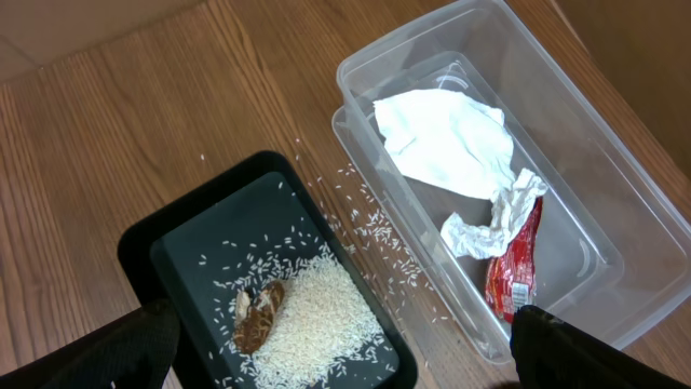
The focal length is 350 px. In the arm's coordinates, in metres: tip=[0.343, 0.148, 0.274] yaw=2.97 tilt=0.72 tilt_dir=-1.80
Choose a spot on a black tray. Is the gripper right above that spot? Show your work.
Black tray: pixel (239, 209)
Spot straight below the gripper: (330, 297)
Offset right in the image ≈ -0.102 m
Offset up in the image ≈ 0.092 m
Image right, in the arm's axes = (cos(yaw), sin(yaw)) = (cos(2.97), sin(2.97)) = (-0.985, 0.171)
Image up, in the arm's axes = (-sin(yaw), cos(yaw)) = (-0.171, -0.985)
Move = offset right * image right + offset up * image up = -0.102 * (-0.985, 0.171) + 0.092 * (-0.171, -0.985) = (0.085, -0.108) m
New position = tip + move = (0.343, 0.148) + (0.085, -0.108) = (0.428, 0.040) m
Length of the move = sqrt(0.085^2 + (-0.108)^2) = 0.137 m
Lined up (within 0.02 m)? 0.137 >= 0.02, so no
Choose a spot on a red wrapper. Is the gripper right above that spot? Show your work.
Red wrapper: pixel (510, 286)
Spot straight below the gripper: (330, 297)
Offset right in the image ≈ 0.184 m
Offset up in the image ≈ 0.013 m
Image right, in the arm's axes = (cos(yaw), sin(yaw)) = (cos(2.97), sin(2.97)) = (-0.985, 0.171)
Image up, in the arm's axes = (-sin(yaw), cos(yaw)) = (-0.171, -0.985)
Move = offset right * image right + offset up * image up = 0.184 * (-0.985, 0.171) + 0.013 * (-0.171, -0.985) = (-0.183, 0.019) m
New position = tip + move = (0.343, 0.148) + (-0.183, 0.019) = (0.160, 0.167) m
Length of the move = sqrt((-0.183)^2 + 0.019^2) = 0.184 m
Lined up (within 0.02 m)? 0.184 >= 0.02, so no
